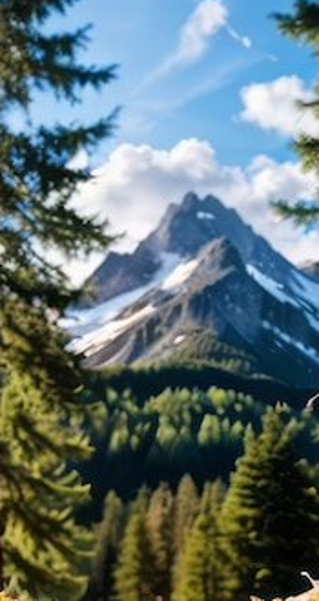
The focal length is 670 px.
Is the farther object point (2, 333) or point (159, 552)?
point (159, 552)

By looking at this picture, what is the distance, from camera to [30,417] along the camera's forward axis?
14920 mm

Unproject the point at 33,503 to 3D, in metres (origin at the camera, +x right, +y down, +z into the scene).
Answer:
(-2.88, 4.65, 15.24)

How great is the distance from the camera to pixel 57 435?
59.8 feet

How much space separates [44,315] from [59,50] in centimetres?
473

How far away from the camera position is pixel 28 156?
12109 millimetres

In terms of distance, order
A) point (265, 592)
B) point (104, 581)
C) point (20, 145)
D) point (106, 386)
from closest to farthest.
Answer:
point (20, 145) < point (106, 386) < point (265, 592) < point (104, 581)

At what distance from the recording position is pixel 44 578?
54.6 ft

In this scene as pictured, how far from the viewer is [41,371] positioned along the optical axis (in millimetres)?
13326

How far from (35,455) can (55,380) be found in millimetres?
2973

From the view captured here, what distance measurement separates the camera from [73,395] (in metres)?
13.5

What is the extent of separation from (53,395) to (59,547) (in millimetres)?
3933

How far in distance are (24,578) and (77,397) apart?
5712mm

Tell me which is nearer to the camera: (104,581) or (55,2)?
(55,2)

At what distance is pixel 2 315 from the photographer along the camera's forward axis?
12.7 m

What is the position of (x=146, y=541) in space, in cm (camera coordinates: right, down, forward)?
(-117, 2134, 5802)

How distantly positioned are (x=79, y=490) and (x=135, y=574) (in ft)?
141

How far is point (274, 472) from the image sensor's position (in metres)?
30.2

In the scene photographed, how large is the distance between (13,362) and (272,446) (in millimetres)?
20628

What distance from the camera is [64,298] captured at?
41.5 ft

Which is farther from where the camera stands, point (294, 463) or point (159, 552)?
point (159, 552)

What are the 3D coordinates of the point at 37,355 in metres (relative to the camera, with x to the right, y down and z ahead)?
(-2.35, 1.08, 13.14)

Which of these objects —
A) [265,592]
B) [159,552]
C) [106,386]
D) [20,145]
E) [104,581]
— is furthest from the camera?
[104,581]
